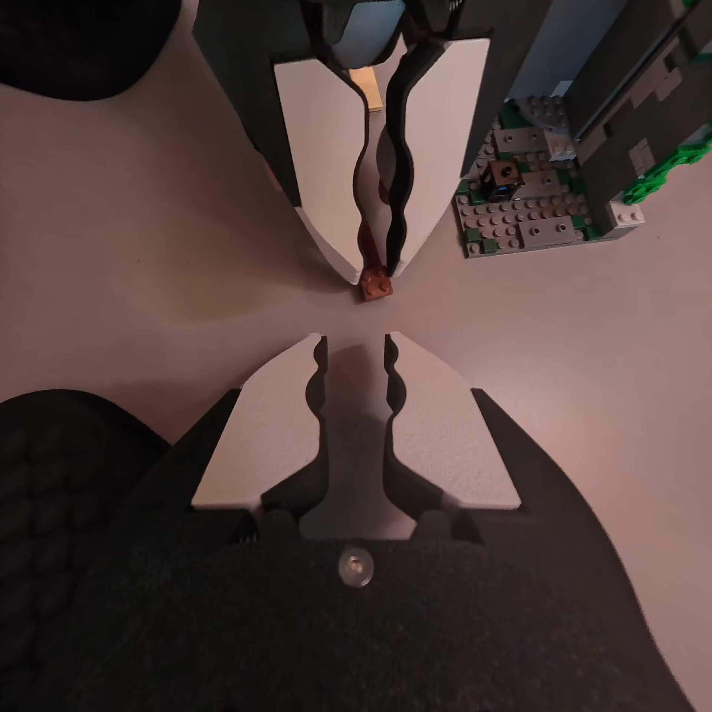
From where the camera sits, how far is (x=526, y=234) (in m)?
0.175

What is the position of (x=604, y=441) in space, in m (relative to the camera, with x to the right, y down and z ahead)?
(0.135, 0.047, 0.162)

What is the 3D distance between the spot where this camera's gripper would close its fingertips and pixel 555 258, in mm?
136

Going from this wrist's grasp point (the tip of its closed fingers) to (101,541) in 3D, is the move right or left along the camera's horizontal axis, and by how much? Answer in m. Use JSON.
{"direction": "left", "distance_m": 0.111}

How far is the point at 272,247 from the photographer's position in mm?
177

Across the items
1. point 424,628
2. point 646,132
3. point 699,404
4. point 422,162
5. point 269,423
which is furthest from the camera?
point 699,404

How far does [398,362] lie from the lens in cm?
10.6

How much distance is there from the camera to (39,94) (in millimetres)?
191

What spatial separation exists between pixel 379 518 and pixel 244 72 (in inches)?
7.11

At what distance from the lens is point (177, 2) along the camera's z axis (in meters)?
0.201

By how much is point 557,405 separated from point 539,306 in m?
0.058

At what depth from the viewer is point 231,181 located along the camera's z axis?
18.4cm

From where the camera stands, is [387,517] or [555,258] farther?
[555,258]

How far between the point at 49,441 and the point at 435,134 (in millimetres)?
210

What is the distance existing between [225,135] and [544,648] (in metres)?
0.258

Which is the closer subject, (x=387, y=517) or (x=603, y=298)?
(x=387, y=517)

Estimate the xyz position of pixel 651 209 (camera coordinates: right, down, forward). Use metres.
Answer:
(0.186, -0.092, 0.189)

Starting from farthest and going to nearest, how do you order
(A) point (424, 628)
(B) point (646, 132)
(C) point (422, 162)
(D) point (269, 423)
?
(B) point (646, 132), (C) point (422, 162), (D) point (269, 423), (A) point (424, 628)

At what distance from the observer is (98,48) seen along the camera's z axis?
0.179 m

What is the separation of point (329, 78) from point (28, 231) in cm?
20.3

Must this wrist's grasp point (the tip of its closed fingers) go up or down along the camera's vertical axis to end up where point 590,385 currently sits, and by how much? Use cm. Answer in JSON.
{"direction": "down", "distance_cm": 2.5}

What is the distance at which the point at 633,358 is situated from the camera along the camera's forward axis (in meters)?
0.171

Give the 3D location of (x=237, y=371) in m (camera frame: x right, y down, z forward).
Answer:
(-0.065, 0.009, 0.164)

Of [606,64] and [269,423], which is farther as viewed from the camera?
[606,64]

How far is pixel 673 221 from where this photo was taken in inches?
7.39

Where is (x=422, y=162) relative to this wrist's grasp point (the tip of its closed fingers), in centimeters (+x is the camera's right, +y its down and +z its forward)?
(2.5, -6.4, -3.1)

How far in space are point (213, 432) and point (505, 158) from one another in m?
0.221
